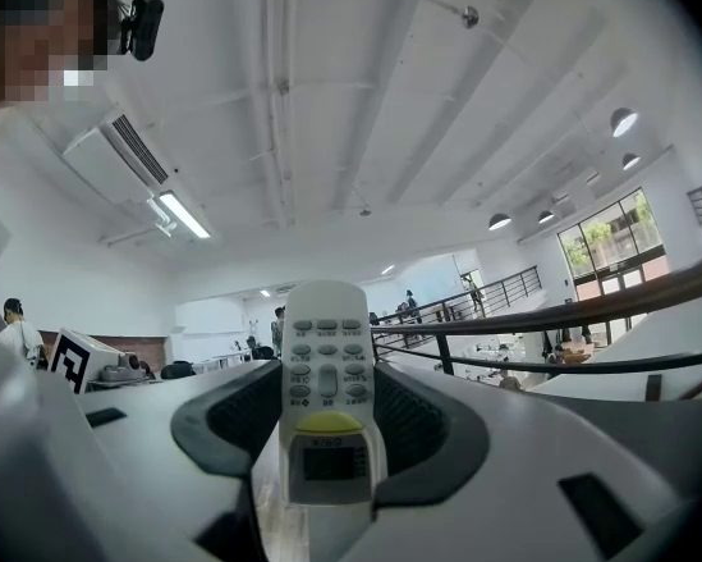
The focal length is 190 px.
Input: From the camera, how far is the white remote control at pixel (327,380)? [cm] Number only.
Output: 9.3
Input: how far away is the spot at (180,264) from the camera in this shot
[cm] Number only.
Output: 348.7
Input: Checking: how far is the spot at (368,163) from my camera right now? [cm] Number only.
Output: 327.5
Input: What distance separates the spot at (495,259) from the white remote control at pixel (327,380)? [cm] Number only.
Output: 705.4
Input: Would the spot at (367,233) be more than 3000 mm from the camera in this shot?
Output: Yes
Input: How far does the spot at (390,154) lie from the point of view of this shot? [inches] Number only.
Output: 124.9
